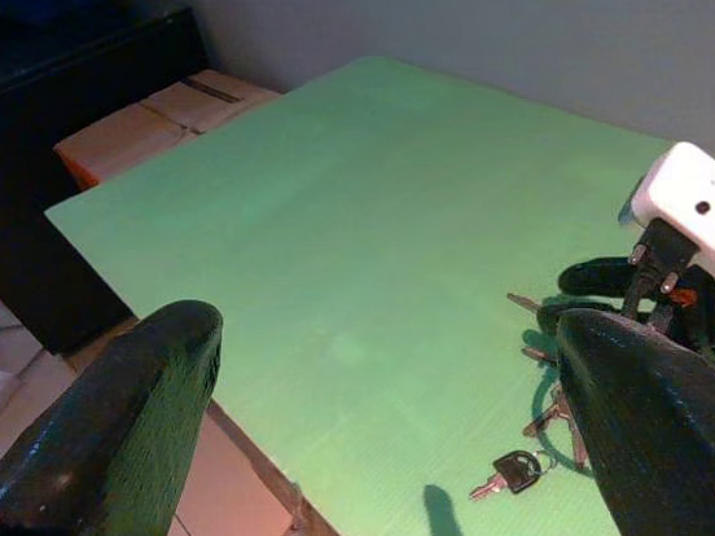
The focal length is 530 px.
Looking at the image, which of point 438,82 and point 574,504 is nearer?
point 574,504

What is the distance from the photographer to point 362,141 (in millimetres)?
547

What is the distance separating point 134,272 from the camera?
429 millimetres

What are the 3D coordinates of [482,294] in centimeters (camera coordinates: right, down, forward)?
(9.0, 2.0, 38.4)

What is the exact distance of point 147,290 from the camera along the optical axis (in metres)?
0.413

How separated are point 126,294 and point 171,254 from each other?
5.2cm

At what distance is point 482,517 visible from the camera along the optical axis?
0.888ft

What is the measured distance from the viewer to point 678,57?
459 mm

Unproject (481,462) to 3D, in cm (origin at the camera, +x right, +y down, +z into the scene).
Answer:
(6.9, 10.9, 29.3)

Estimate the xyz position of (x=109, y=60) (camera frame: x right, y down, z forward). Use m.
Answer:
(-0.402, -0.336, 0.849)

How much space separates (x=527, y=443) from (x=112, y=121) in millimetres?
823

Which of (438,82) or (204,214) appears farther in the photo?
(438,82)

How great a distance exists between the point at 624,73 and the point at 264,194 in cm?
35.2

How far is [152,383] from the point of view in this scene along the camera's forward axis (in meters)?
0.069

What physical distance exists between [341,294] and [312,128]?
0.250 meters

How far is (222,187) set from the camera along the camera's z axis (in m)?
0.508

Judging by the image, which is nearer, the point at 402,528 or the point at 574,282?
the point at 402,528

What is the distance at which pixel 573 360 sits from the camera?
0.312 ft

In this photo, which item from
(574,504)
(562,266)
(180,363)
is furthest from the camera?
(562,266)

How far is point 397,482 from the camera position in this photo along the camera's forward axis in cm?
28.9

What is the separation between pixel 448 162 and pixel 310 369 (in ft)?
0.856

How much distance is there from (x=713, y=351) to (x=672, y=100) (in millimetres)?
304

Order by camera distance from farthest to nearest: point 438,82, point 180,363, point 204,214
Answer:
1. point 438,82
2. point 204,214
3. point 180,363
